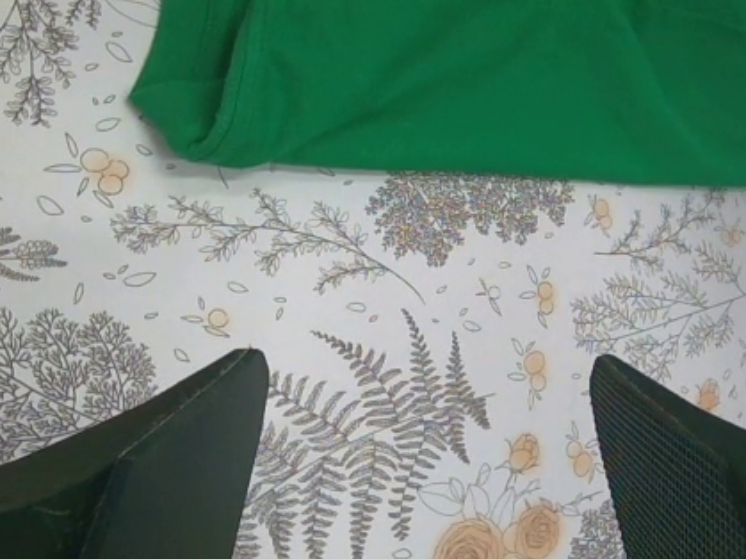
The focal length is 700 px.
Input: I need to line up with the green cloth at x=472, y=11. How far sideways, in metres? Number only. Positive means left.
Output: -0.020
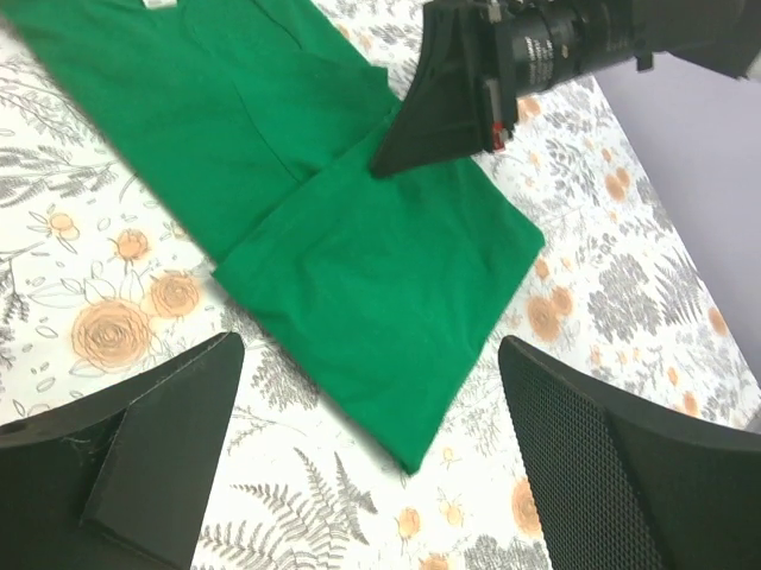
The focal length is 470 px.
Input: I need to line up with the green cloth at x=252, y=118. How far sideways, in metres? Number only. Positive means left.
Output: 0.087
